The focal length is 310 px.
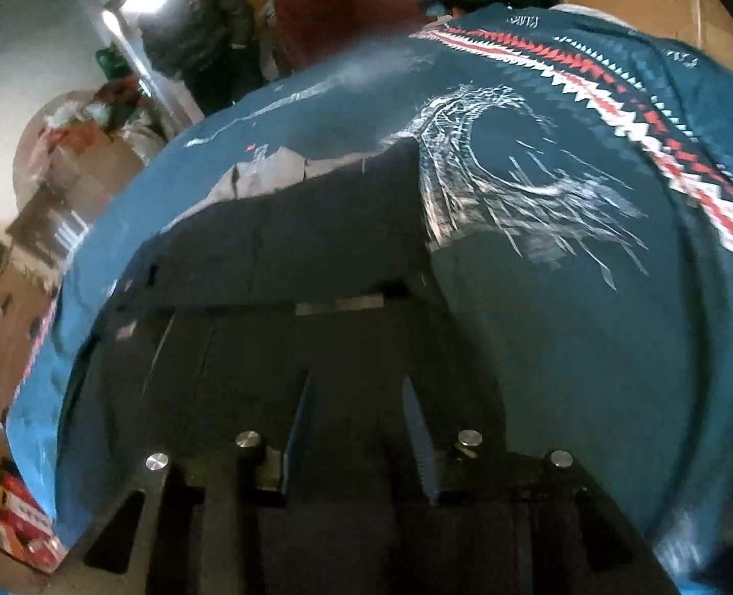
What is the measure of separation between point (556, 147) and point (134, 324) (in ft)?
1.866

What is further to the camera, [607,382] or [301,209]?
[301,209]

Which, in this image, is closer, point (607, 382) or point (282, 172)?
point (607, 382)

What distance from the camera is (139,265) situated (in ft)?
1.409

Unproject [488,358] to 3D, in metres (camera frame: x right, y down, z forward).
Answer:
(0.083, 0.041, 0.199)

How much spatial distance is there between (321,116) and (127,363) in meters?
0.541

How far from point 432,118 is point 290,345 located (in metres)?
0.361

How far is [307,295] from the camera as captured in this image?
0.879 ft

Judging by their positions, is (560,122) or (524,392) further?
(560,122)

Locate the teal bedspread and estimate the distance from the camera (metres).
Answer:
(589,344), 0.174 metres

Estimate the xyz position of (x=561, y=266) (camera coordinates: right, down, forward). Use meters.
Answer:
(0.153, -0.025, 0.213)

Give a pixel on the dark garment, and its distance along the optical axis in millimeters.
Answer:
[284, 247], 317 millimeters

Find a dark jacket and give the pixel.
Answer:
[198, 29]

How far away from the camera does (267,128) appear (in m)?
0.617

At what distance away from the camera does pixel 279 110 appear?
68.2 centimetres

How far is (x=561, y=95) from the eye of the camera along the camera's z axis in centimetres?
33.1

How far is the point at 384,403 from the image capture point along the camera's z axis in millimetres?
198

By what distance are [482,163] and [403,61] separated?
0.551 meters

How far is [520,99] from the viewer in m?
0.347

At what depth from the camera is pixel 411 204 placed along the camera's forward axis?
0.296m
